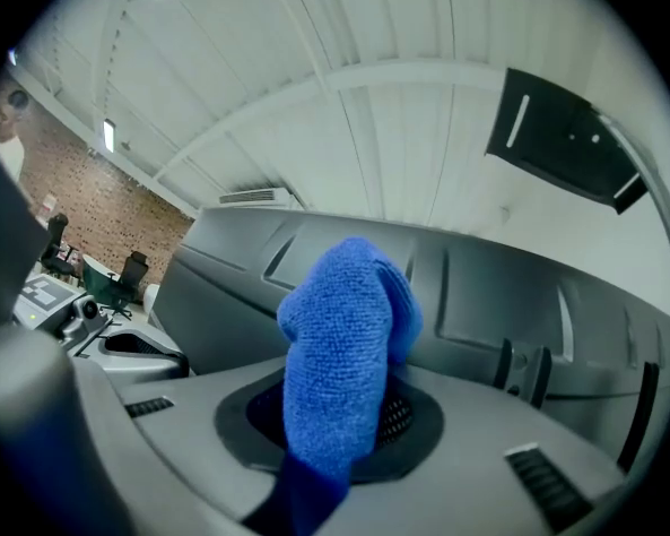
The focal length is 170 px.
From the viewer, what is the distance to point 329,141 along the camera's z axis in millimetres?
1247

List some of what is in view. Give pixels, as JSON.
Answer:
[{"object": "screen", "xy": [562, 138]}]

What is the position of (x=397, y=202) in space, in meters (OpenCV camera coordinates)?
(0.663, -0.692, 1.697)

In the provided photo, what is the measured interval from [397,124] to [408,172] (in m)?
0.436

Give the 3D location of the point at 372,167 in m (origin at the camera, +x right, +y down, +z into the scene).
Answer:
(0.335, -0.892, 1.379)

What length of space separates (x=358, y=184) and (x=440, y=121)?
3.123ft

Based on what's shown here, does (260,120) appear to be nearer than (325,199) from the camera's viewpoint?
Yes

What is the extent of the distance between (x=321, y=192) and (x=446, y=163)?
1347 millimetres

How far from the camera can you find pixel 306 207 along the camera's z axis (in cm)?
229.9

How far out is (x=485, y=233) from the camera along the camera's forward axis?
5.180ft

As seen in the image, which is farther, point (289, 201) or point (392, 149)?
point (289, 201)

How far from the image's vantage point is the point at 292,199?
2040 mm

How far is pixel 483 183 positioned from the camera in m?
1.051

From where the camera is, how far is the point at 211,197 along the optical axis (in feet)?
8.638

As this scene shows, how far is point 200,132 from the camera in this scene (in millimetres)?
1282

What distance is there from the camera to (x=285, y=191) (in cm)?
189.4

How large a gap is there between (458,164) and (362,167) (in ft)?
2.645
